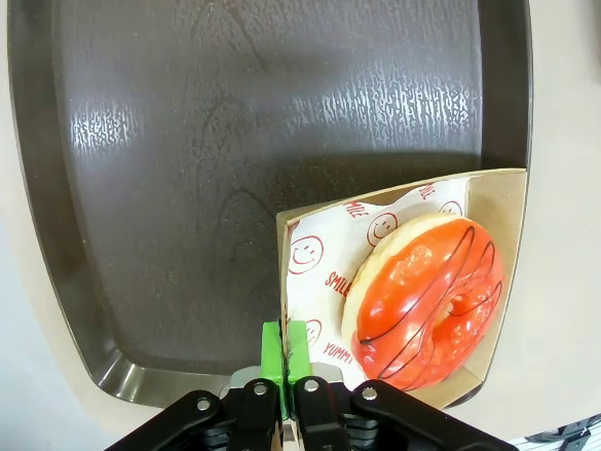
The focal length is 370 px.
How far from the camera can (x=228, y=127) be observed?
189 millimetres

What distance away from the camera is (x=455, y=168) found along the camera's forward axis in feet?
0.625

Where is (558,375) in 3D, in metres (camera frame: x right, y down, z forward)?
(0.223, 0.128, 0.247)

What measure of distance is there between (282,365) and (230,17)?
0.537 ft

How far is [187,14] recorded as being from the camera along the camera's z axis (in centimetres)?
16.8

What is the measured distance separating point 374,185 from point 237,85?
8.9cm

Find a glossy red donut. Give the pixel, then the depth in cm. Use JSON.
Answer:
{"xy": [425, 300], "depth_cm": 15.0}

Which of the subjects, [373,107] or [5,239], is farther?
[5,239]

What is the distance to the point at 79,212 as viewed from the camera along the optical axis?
21.2 centimetres

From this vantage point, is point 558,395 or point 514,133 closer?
point 514,133

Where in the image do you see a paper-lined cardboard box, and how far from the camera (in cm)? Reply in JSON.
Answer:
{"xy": [508, 234], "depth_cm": 17.2}

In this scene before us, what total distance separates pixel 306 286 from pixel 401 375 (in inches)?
2.62

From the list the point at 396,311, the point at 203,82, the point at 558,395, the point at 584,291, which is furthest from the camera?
the point at 558,395

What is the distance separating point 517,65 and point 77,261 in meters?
0.286

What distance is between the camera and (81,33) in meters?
0.171

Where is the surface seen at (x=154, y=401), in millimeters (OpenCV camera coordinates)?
(-110, 133, 245)

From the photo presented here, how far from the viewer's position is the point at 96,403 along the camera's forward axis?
11.22 inches

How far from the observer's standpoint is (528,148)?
15.8 centimetres

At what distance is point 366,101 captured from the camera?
180mm
